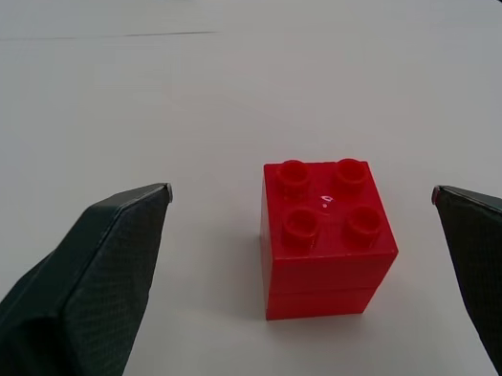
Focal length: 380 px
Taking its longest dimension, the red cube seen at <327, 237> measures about 4.8 cm.
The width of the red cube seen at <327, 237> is 3.4 cm.
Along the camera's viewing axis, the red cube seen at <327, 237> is 10.0 cm out.
